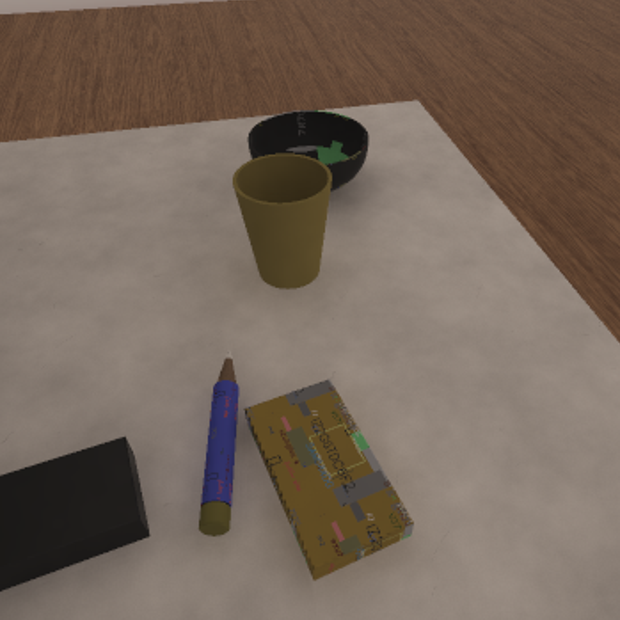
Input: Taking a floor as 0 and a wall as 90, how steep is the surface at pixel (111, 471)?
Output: 0 degrees
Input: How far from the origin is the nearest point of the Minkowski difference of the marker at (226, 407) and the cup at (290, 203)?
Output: 8.3 cm
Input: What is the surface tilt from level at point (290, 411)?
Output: 0 degrees
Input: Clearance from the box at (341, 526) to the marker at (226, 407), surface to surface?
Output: 0.6 cm
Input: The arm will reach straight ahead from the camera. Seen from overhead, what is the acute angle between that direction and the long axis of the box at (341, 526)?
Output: 21 degrees
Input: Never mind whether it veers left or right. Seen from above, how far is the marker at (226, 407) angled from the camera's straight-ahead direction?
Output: 0 degrees
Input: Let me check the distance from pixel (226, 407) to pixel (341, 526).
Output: 11.0 cm
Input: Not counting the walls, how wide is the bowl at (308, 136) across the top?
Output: 11.3 cm
